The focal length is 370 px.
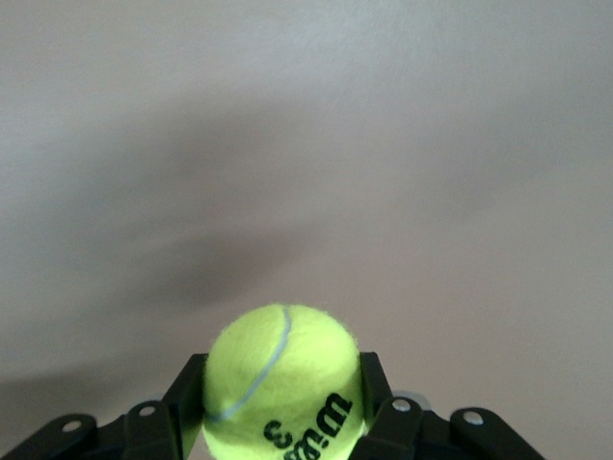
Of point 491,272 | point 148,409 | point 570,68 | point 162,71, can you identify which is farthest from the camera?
point 491,272

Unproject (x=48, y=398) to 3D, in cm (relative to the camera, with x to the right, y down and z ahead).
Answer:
(-26.9, 17.6, 38.6)

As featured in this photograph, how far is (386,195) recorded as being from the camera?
1.111 feet

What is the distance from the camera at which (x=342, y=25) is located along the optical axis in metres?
0.28

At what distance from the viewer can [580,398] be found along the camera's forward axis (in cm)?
45.7

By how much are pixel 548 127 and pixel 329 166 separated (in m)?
0.20

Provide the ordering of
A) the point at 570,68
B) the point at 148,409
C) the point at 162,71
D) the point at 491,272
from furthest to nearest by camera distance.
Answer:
the point at 491,272 → the point at 570,68 → the point at 162,71 → the point at 148,409

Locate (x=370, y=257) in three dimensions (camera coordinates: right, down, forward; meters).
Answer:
(0.062, 0.027, 0.360)

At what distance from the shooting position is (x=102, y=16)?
0.884ft

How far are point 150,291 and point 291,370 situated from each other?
0.27 metres

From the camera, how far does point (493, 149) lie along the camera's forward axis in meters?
0.33

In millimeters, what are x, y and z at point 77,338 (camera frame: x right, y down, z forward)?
(-225, 107, 364)

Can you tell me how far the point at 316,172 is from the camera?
12.81 inches

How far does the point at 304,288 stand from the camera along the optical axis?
1.201 ft

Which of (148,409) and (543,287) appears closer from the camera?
(148,409)

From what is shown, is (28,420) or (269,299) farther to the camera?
(28,420)

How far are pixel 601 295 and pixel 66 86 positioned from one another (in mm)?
551

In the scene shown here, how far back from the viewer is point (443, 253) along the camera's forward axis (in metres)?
0.36

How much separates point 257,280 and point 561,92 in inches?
12.49

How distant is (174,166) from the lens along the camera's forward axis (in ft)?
1.03

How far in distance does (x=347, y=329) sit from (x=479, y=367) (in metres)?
0.17

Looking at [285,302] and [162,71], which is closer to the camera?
[162,71]

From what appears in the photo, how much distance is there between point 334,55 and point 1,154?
0.28 metres
